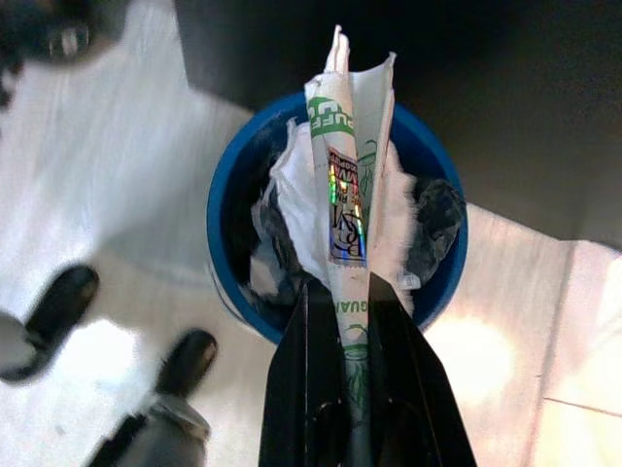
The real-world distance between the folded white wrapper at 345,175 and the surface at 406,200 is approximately 37.2 centimeters.
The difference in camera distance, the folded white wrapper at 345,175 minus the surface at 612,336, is -76.6 centimeters.
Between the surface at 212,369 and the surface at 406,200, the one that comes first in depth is the surface at 406,200.
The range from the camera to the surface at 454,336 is 76.1 centimeters.
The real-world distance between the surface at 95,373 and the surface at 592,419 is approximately 98.7 centimeters.
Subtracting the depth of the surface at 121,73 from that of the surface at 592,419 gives 20.6 centimeters.
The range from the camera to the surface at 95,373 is 61.4 centimeters.
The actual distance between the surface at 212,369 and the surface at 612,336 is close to 85.1 centimeters.
